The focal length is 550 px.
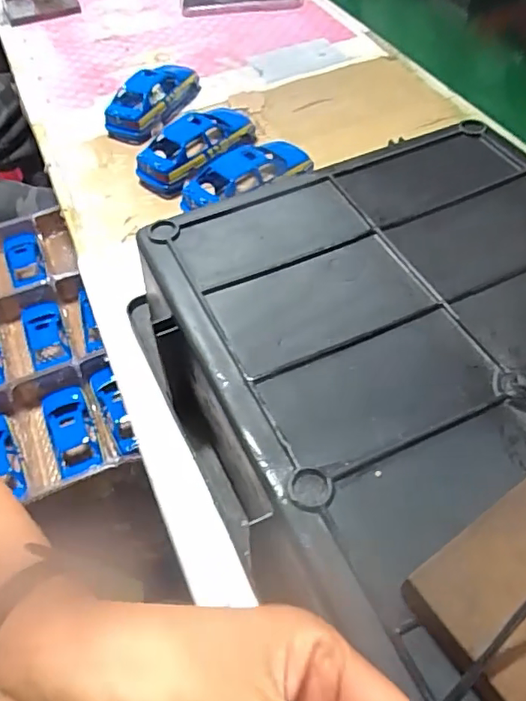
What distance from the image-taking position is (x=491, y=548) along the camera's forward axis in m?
0.21

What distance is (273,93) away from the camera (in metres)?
0.63

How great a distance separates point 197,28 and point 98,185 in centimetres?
35.5

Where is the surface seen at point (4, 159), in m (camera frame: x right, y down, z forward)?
(-0.523, -0.388, 1.116)

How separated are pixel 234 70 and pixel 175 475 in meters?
0.53

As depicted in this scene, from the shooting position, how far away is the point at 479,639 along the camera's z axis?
0.630 ft

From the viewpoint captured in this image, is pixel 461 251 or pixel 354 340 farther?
pixel 461 251

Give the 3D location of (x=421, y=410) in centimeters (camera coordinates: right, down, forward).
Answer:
(7.8, 3.0, 27.1)

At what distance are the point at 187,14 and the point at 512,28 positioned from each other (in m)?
0.84

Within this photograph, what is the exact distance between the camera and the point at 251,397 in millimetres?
276

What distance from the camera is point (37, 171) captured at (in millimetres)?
1132

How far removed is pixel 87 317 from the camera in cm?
71.4

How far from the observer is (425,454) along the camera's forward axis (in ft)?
0.84

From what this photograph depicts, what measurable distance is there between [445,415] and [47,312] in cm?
59.3

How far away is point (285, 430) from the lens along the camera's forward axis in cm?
26.5

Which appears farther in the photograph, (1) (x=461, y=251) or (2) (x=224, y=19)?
(2) (x=224, y=19)

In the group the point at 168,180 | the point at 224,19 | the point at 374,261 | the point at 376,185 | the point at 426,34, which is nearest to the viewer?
the point at 374,261

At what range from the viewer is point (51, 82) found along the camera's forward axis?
2.261 ft

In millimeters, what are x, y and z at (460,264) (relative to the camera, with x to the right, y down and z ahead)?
(117, -51, 326)

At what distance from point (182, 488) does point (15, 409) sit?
38.6 centimetres

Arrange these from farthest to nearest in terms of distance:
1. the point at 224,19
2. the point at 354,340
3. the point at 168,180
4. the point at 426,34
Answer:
1. the point at 426,34
2. the point at 224,19
3. the point at 168,180
4. the point at 354,340

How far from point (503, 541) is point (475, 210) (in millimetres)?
225

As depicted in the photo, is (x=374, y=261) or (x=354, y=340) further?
(x=374, y=261)
